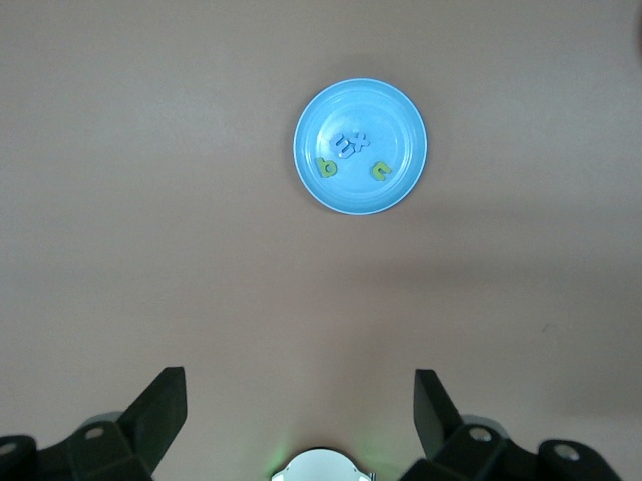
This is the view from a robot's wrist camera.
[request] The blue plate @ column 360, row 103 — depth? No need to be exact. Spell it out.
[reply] fifty-eight centimetres
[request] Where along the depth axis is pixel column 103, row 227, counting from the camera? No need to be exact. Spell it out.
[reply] sixty-three centimetres
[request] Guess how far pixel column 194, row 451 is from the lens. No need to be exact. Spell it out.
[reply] seventy-three centimetres
